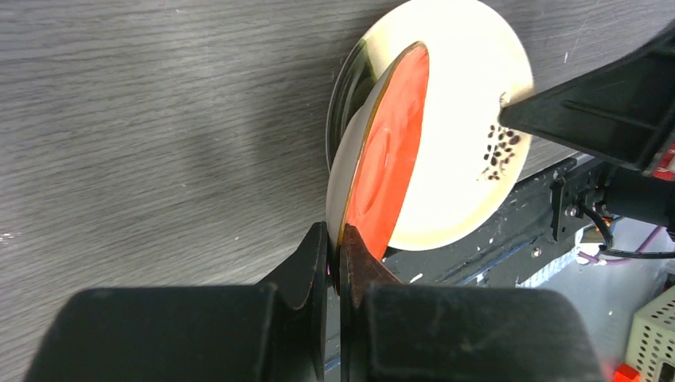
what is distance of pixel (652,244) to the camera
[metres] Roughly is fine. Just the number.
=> 0.52
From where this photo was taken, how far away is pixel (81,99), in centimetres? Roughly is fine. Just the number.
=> 13
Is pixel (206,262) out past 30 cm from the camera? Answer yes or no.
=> No.
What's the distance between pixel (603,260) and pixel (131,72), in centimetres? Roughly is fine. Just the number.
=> 53
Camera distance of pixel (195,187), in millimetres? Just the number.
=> 164
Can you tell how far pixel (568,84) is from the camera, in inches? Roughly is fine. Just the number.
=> 8
